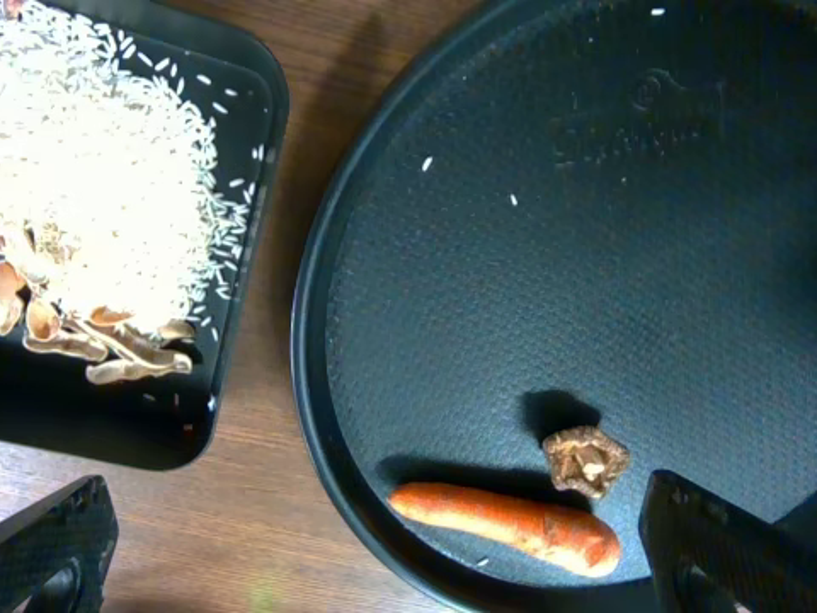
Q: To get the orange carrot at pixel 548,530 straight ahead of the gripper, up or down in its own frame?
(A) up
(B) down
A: B
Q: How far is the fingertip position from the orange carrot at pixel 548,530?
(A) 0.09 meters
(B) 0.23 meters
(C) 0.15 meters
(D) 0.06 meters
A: B
